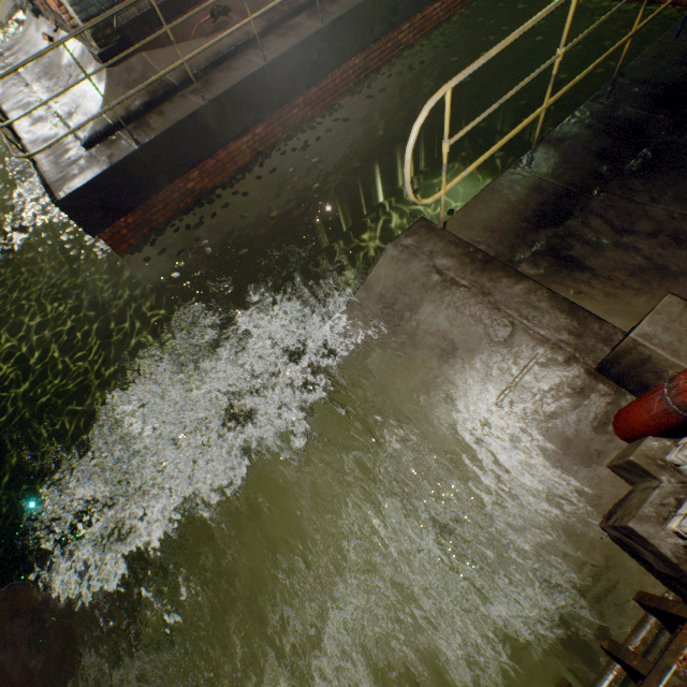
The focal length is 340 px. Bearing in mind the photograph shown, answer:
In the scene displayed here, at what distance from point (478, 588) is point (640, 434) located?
51.6 inches

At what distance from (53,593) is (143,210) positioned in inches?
215

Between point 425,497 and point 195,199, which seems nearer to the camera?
point 425,497

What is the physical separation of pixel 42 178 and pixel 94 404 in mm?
6589

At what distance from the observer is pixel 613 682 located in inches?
66.2

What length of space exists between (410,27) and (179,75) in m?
4.71

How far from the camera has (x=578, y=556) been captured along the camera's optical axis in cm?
197

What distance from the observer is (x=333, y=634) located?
217 cm

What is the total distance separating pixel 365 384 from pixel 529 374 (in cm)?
117

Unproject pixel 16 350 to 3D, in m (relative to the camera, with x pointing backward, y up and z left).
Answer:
(-11.63, -0.24, 11.07)

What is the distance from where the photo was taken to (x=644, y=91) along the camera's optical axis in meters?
3.54

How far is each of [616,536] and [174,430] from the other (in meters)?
8.93

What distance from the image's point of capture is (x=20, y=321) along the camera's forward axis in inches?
475

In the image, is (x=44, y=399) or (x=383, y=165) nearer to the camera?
(x=383, y=165)

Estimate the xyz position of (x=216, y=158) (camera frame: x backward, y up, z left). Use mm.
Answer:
(-6113, 3295, 2264)

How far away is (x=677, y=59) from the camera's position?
3658 mm

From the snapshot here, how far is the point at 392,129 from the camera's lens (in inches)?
328

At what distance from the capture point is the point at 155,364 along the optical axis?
9680 mm

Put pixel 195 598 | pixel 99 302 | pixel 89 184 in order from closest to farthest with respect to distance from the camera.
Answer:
1. pixel 195 598
2. pixel 89 184
3. pixel 99 302

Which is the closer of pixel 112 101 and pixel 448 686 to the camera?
pixel 448 686

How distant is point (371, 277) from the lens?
3006 mm

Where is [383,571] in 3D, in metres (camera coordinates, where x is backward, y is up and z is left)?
(-2.27, -1.50, -0.27)

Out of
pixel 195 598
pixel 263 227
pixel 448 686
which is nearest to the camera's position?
pixel 448 686
